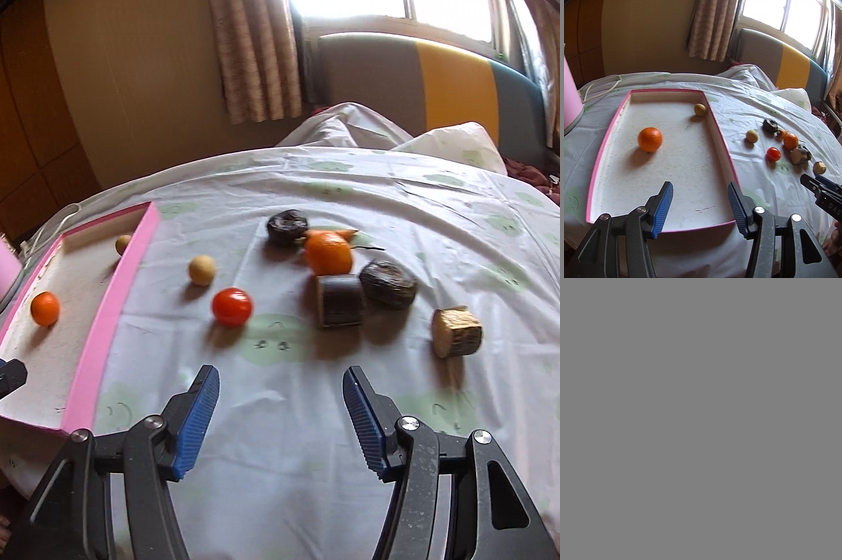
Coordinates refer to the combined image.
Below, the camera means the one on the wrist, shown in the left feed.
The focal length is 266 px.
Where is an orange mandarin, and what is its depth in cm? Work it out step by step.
Location: (328, 252)
Edge pixels: (303, 253), (351, 251)
Size in pixels = √((351 - 303)² + (253 - 251)²) = 48 px
True size ≈ 3.7 cm
Distance = focal length × true size / size in pixels = 266 × 3.7 / 48 = 20.5 cm
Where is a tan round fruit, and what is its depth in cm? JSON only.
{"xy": [201, 270], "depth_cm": 22.0}
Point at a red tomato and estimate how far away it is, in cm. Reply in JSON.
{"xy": [232, 306], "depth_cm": 18.4}
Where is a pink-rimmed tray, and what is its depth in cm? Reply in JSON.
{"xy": [109, 327], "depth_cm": 19.4}
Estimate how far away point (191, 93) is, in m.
0.935
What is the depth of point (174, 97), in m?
0.952
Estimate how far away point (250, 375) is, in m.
0.166
